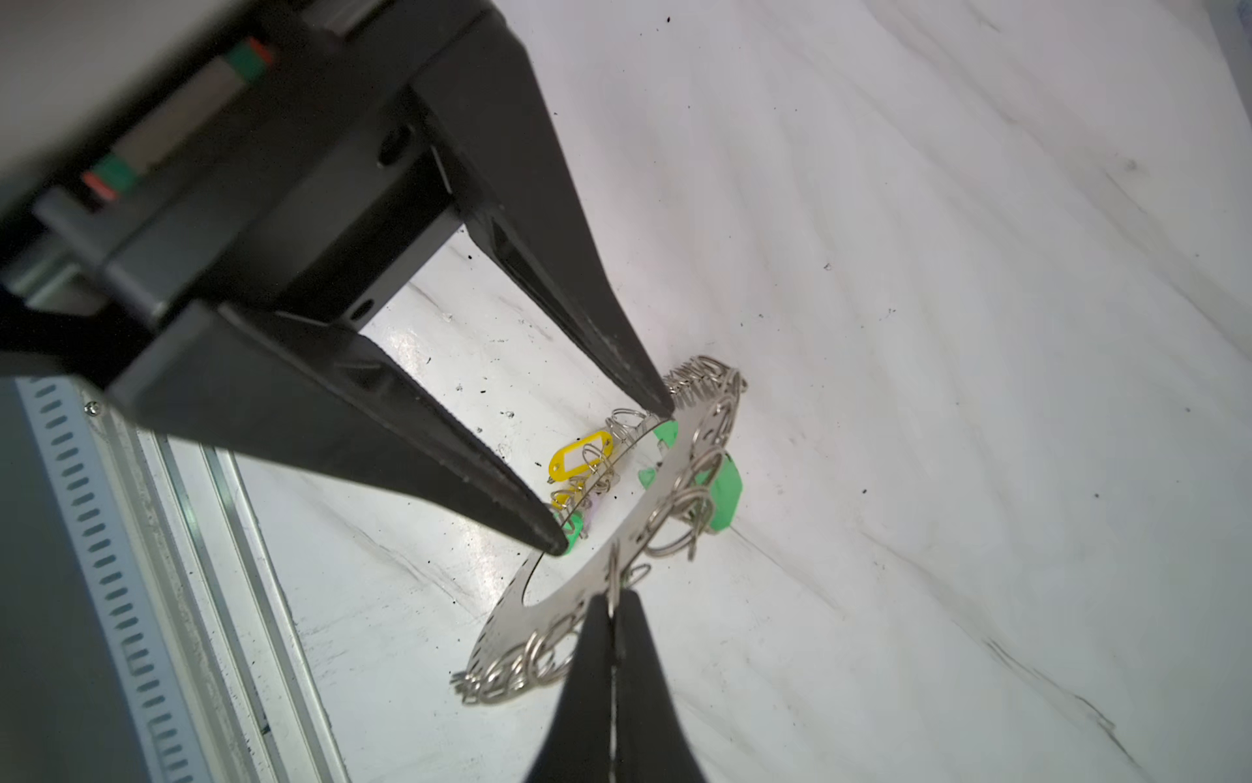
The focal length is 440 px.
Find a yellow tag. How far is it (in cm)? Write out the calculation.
Position in the image: (558, 471)
Opposite edges: (549, 472), (612, 441)
Apparent size = √((612 − 549)² + (472 − 441)²) = 70 px
True size ≈ 4.7 cm
Distance from the camera = focal length × true size ÷ apparent size = 440 × 4.7 ÷ 70 = 29.5 cm
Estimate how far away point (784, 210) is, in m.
0.29
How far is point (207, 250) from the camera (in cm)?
6.3
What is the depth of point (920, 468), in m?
0.29
